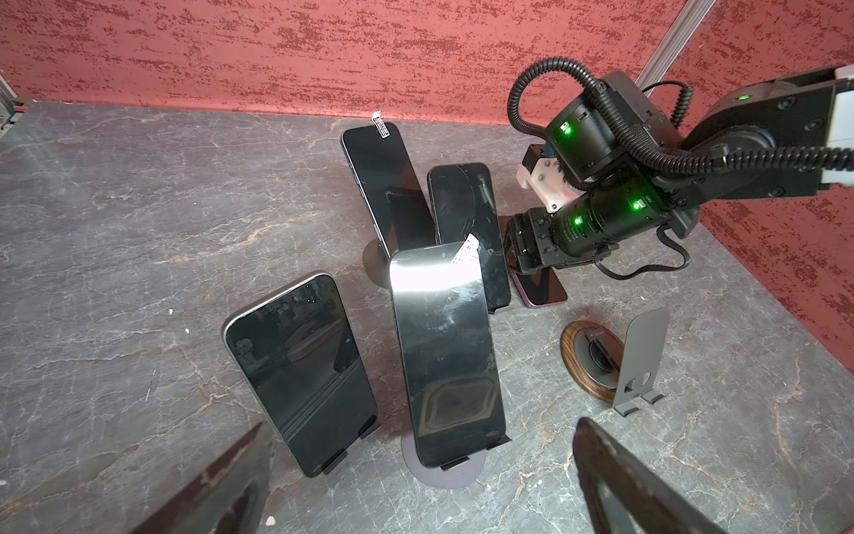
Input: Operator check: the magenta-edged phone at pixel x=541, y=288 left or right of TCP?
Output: Right.
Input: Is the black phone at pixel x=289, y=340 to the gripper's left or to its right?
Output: Left.
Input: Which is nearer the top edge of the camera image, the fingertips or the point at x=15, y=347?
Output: The point at x=15, y=347.
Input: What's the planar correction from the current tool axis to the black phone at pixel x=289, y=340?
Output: 8.4 cm to the left, 3.8 cm down.
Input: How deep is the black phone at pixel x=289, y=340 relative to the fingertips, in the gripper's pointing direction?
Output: 9.1 cm.
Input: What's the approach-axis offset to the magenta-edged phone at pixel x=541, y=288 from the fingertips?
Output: 28.7 cm.
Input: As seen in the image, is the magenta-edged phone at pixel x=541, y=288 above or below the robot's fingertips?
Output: Above.
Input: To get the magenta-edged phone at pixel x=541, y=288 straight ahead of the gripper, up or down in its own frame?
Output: Down.
